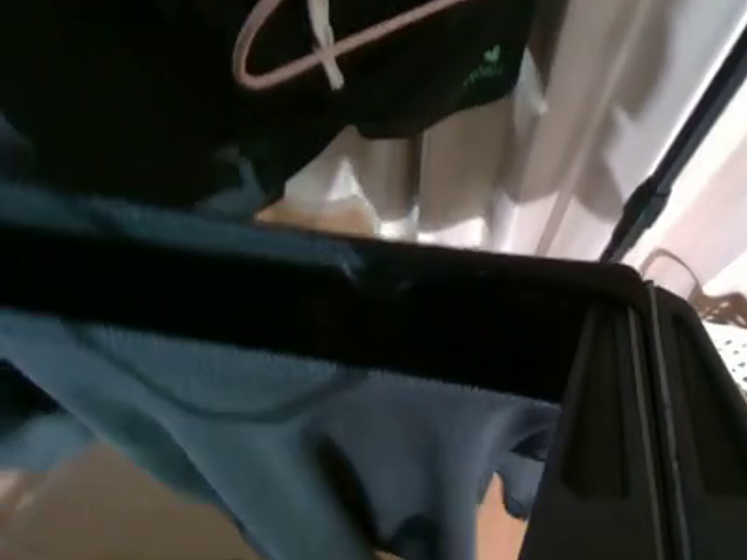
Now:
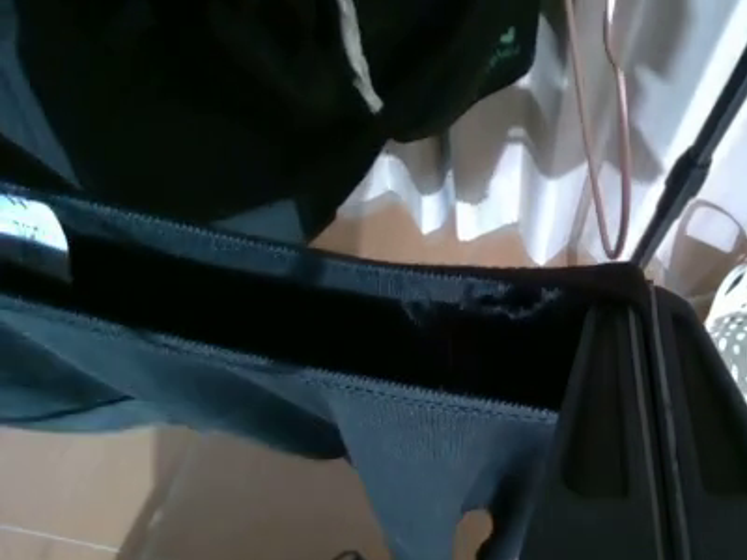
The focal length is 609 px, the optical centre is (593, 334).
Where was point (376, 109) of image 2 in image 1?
[336, 84]
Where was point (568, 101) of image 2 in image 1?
[543, 127]
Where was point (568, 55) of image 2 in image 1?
[550, 79]
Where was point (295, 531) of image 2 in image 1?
[183, 534]
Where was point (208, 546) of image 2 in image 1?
[78, 539]
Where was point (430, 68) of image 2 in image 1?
[404, 60]
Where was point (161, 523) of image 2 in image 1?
[28, 508]
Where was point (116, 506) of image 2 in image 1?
out of view
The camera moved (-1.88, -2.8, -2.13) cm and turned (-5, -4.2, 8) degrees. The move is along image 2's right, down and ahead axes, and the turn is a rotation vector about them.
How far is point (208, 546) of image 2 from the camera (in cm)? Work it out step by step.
Match in image 1: (78, 539)
Lens distortion: small
Without the rotation = (78, 539) rotated by (5, 4.2, -8) degrees = (190, 533)
Disparity in x = 190 - 208 = -18 px
Pixels from centre = 190 - 593 = -403 px
Depth = (focal length · move right - pixels from centre · move ahead) / disparity = (609 · (-1.88) - (-403) · (-2.13)) / (-18) = (-1144.92 - 858.39) / (-18) = -2003.31 / (-18) = 111.3 cm
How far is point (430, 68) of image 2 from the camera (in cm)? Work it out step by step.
Match in image 1: (404, 60)
Lens distortion: small
Without the rotation = (404, 60) rotated by (5, 4.2, -8) degrees = (405, 28)
Disparity in y = 28 - 68 = -40 px
Pixels from centre = 28 - 334 = -306 px
Depth = (focal length · move down - pixels from centre · move ahead) / disparity = (609 · (-2.8) - (-306) · (-2.13)) / (-40) = (-1705.2 - 651.78) / (-40) = -2356.98 / (-40) = 58.9 cm
